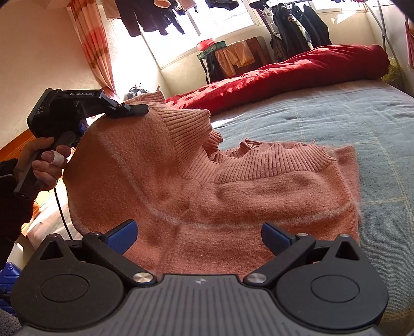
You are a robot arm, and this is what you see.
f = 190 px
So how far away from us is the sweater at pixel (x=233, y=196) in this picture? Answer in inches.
10.7in
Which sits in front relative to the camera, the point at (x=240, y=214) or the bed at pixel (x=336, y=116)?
The point at (x=240, y=214)
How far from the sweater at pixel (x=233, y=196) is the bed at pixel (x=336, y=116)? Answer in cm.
36.4cm
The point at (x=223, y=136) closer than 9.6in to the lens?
No
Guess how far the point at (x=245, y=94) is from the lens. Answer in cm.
75.5cm
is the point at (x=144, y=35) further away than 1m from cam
Yes
